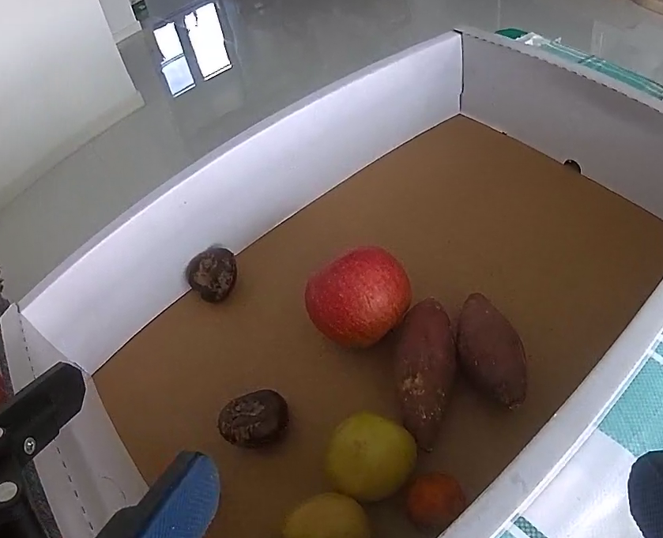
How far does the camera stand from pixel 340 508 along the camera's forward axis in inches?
8.85

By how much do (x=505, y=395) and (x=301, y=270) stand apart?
0.190 metres

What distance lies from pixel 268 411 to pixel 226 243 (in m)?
0.160

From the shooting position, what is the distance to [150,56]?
238.3 cm

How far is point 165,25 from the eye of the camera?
273.4 cm

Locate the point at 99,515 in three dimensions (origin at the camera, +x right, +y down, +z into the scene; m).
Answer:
(-0.122, 0.117, 0.202)

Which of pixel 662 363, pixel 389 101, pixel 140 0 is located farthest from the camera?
pixel 140 0

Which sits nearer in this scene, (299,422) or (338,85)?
(299,422)

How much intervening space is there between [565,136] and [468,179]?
99mm

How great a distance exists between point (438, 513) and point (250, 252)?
26.2cm

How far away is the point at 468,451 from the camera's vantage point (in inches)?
10.45

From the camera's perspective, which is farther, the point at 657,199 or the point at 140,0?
the point at 140,0

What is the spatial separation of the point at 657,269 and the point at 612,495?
18.5 cm

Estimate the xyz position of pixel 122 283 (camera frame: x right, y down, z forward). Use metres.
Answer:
(-0.160, 0.008, 0.348)

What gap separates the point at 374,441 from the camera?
0.242 metres

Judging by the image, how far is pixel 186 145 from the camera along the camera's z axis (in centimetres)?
160.7

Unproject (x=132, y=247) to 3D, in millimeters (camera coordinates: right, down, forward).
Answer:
(-148, -18, 340)

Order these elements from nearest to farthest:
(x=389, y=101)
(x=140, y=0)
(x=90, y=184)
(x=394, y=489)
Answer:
(x=394, y=489) → (x=389, y=101) → (x=90, y=184) → (x=140, y=0)

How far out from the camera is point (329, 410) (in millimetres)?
304

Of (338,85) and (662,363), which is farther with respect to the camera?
(338,85)

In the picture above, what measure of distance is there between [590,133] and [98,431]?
446mm

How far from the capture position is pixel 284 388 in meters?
0.321

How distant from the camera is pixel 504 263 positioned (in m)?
0.349
